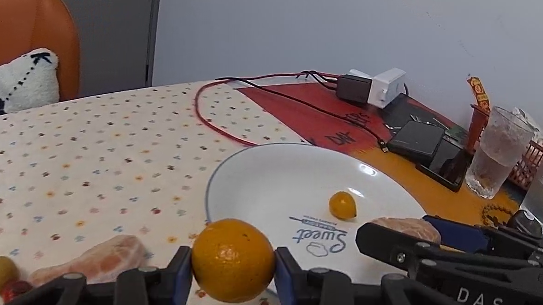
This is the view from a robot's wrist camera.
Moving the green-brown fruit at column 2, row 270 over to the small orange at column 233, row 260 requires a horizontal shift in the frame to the right.
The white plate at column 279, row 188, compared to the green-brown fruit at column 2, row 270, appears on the right side in the image.
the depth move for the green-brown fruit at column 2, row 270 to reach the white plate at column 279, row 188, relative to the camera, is farther
